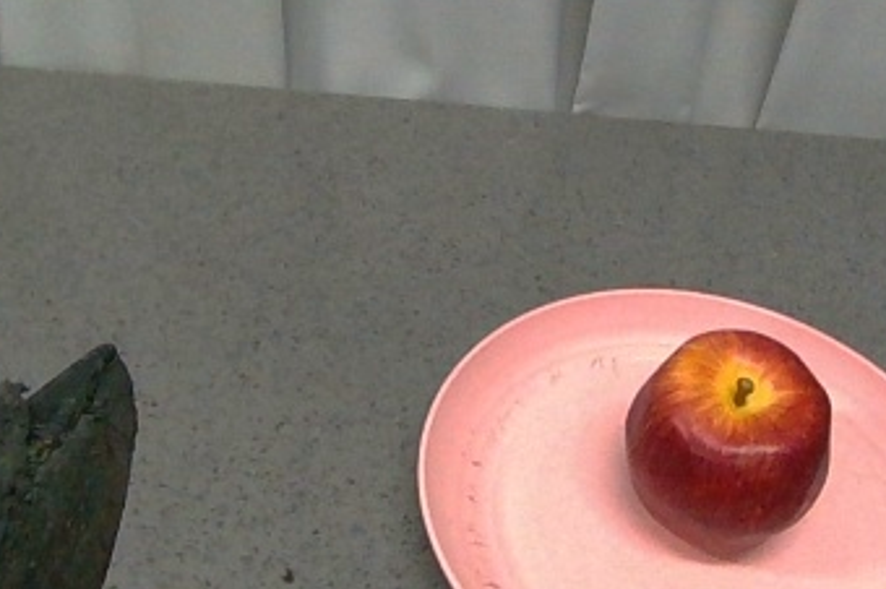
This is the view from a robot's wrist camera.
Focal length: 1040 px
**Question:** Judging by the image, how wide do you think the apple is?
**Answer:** The apple is roughly 8.3 cm across.

